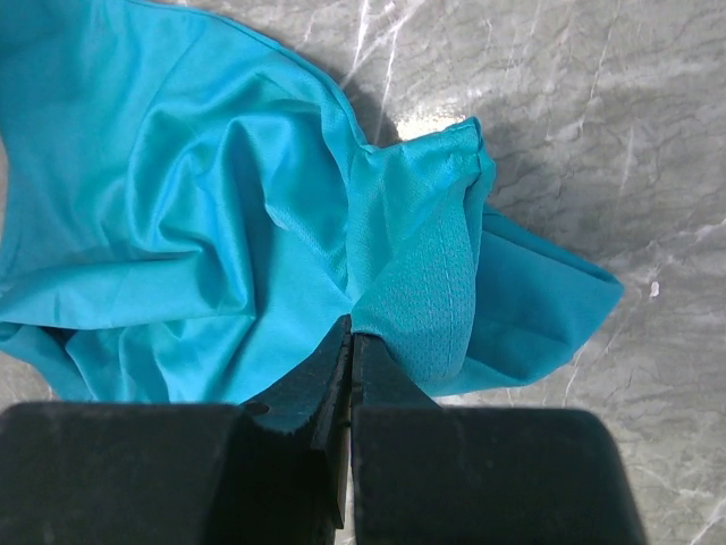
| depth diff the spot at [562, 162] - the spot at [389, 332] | 8.2 centimetres |
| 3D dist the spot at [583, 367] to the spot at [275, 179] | 19.4 centimetres |
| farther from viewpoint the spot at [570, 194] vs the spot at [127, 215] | the spot at [127, 215] |
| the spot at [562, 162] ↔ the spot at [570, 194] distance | 1.5 centimetres |
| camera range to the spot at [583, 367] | 22.7 centimetres |
